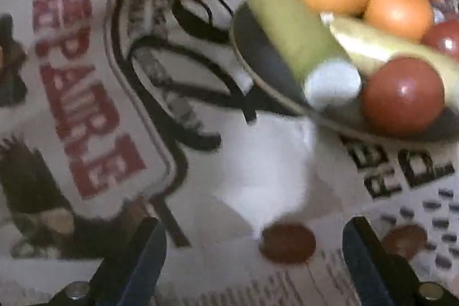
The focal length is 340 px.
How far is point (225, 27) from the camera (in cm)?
25.1
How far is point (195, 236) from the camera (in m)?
0.151
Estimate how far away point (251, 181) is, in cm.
17.4
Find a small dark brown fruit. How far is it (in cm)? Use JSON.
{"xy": [284, 242], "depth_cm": 15.4}
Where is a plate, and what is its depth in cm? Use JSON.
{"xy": [256, 52], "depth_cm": 21.4}
